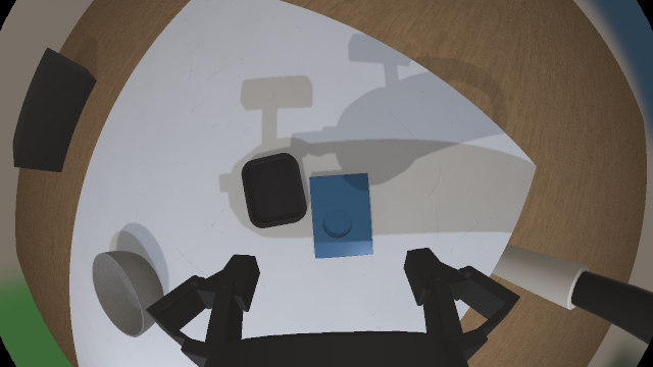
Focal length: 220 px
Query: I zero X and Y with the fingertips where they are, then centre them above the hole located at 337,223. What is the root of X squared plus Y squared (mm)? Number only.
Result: 8
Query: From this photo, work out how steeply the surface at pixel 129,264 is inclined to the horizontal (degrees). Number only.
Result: 87
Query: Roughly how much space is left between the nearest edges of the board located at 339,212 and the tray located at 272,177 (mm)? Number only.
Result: 5
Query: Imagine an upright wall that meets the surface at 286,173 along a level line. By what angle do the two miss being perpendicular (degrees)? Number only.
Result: 0
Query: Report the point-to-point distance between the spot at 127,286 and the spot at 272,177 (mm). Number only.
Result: 300
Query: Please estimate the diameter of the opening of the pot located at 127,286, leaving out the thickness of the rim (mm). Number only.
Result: 113
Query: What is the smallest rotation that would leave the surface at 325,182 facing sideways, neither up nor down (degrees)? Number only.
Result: 90
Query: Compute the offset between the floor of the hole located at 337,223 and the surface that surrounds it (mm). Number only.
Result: 5
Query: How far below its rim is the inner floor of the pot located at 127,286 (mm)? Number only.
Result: 51
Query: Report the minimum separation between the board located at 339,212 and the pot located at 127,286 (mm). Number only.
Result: 214
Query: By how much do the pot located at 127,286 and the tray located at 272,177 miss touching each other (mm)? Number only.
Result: 168
